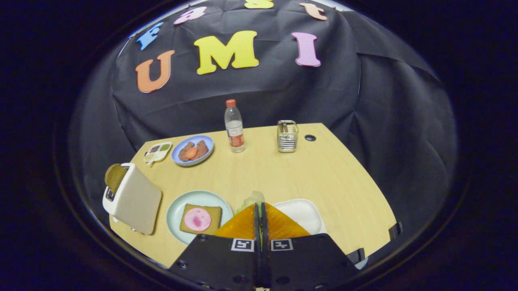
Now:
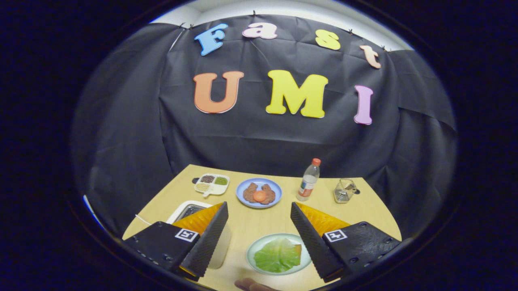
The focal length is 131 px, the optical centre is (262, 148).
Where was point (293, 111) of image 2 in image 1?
[223, 66]
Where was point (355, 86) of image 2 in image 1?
[292, 33]
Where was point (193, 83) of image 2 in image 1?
[136, 73]
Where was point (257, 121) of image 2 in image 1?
[192, 84]
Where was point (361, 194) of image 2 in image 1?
[317, 141]
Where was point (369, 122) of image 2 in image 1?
[316, 64]
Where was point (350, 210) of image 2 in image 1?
[298, 161]
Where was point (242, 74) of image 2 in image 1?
[172, 51]
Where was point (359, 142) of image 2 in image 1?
[312, 87]
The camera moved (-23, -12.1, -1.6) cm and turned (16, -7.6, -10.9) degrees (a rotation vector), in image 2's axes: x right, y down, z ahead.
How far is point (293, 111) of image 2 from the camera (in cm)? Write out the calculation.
Match in image 1: (223, 66)
Lens distortion: too large to triangulate
Depth by eye ≈ 71.4 cm
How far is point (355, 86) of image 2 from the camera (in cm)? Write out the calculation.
Match in image 1: (292, 33)
Lens distortion: too large to triangulate
Depth by eye ≈ 59.0 cm
